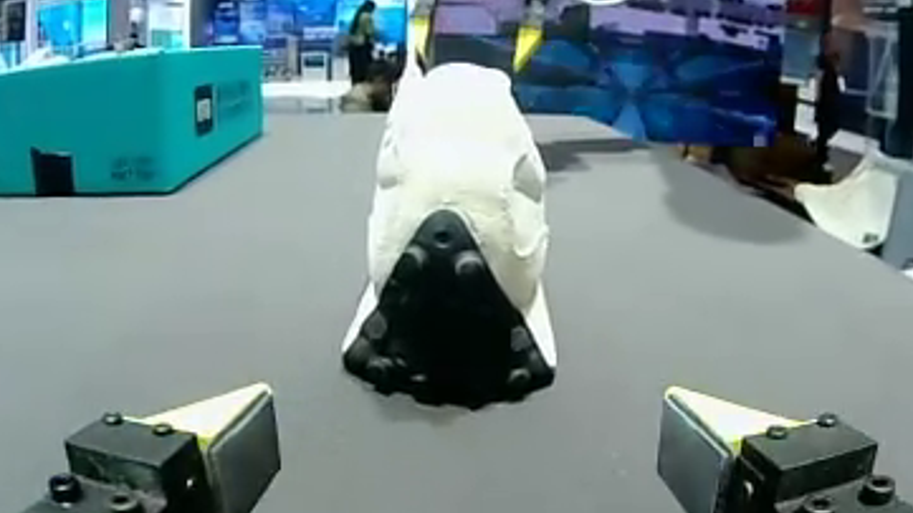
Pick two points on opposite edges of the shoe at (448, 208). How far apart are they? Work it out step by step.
True span ≈ 13.4 cm
Opposite edges: (448, 66), (448, 403)
Span in the image = 403 - 66 = 337 px
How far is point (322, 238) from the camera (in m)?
0.376
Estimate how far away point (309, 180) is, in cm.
53.1
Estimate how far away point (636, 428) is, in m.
0.189
